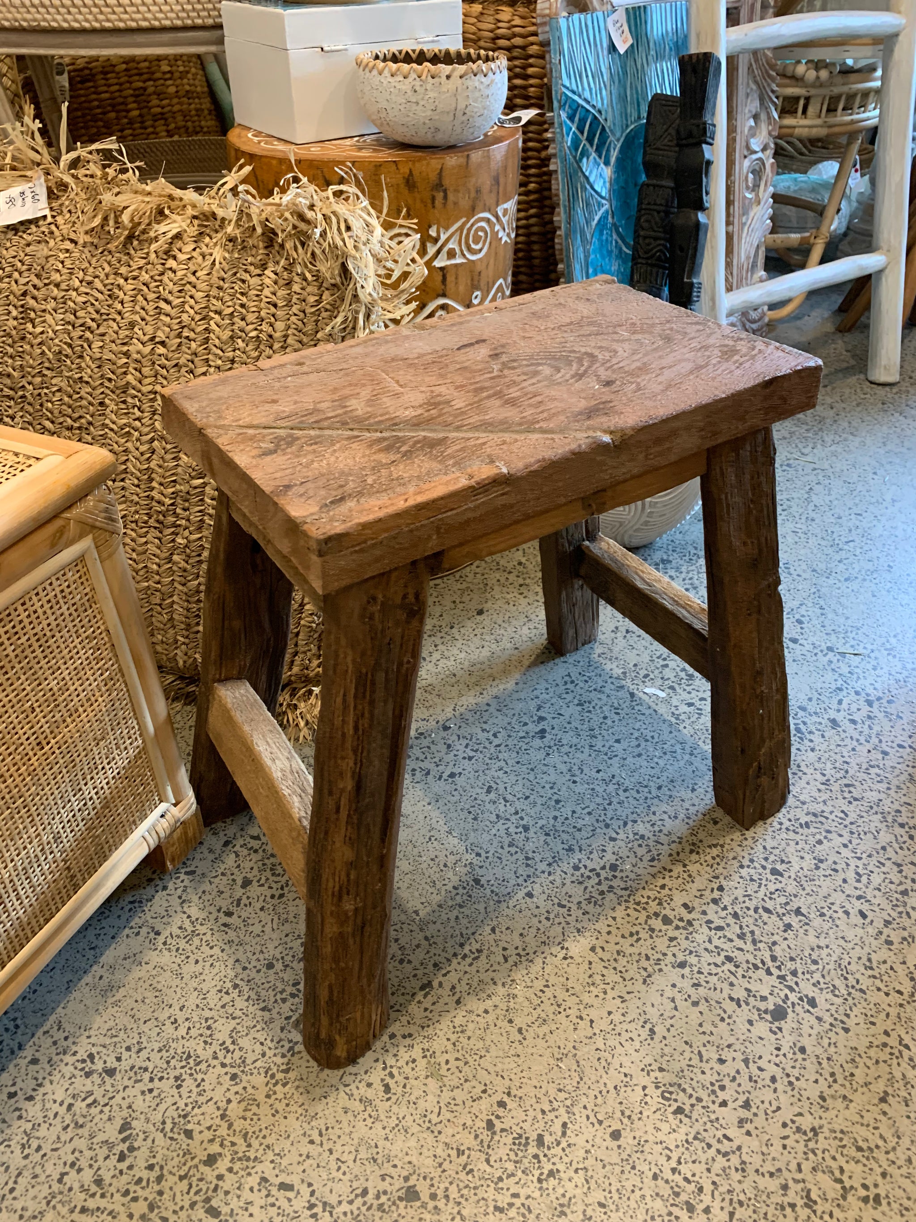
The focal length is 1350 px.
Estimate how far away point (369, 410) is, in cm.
123.1
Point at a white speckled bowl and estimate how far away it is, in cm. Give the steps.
Pixel: (433, 93)
Edges: (357, 92), (505, 95)
Apparent size = √((505 - 357)² + (95 - 92)²) = 148 px
Physical size ≈ 17.6 cm
Distance = focal length × physical size / apparent size = 1350 × 17.6 / 148 = 160.5 cm
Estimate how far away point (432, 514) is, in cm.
111.7
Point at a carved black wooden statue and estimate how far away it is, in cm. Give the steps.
Pixel: (693, 174)
Edges: (683, 306), (702, 52)
Apparent size = √((702 - 683)² + (306 - 52)²) = 255 px
Physical size ≈ 32.0 cm
Distance = focal length × physical size / apparent size = 1350 × 32.0 / 255 = 169.4 cm
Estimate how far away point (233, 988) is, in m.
1.354
